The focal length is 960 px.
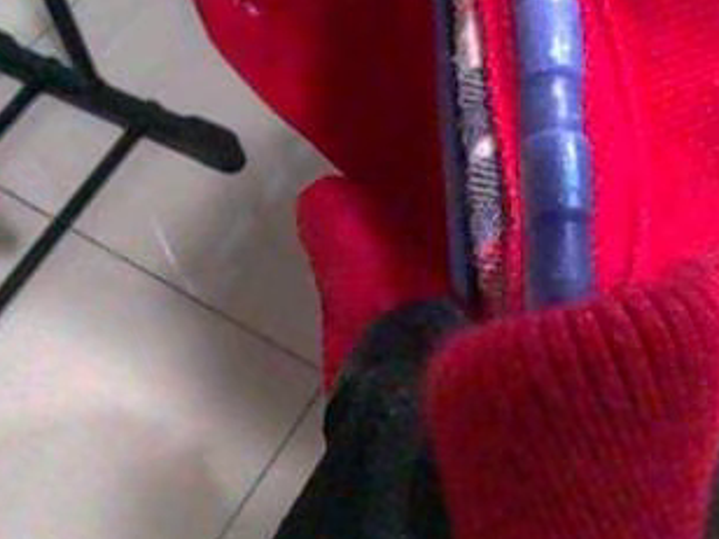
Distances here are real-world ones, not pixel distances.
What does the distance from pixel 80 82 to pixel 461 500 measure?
112.1 cm

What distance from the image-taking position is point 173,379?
3.105 feet

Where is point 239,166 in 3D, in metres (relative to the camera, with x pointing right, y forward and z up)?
(-0.129, 1.048, 0.110)

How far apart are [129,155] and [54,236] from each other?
0.120 metres

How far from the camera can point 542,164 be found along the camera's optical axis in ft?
0.243

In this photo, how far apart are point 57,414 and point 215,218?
253mm

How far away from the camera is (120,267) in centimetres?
100.4

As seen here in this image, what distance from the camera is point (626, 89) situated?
82mm

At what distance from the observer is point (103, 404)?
3.081 ft

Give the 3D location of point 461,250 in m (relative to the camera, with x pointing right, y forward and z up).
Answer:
(0.010, 0.089, 0.002)

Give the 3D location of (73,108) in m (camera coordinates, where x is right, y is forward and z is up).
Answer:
(-0.326, 1.116, 0.184)

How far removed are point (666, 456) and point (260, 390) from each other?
34.94 inches

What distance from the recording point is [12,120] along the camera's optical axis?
3.692ft

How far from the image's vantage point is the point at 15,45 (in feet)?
3.804

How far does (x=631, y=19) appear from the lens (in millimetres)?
82

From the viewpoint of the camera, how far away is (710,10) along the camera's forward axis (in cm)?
7.8

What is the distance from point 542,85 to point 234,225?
3.113ft

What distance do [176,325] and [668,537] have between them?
3.092 feet
